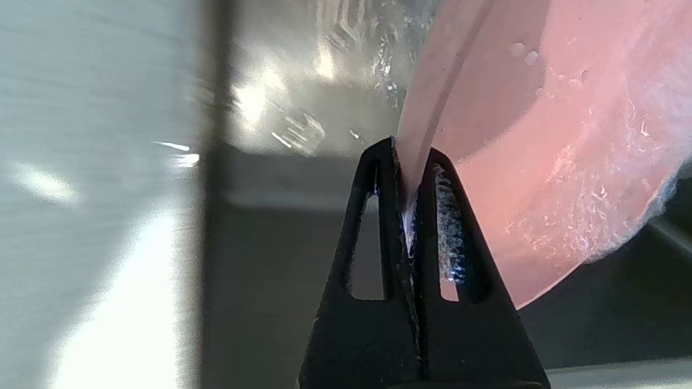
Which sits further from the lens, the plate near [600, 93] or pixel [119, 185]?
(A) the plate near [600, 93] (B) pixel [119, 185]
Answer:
B
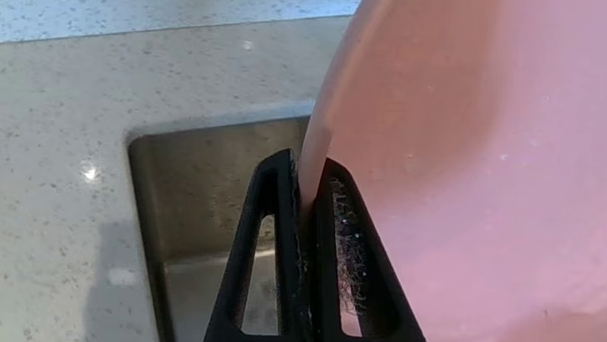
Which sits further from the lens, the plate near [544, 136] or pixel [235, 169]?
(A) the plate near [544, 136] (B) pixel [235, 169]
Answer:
B
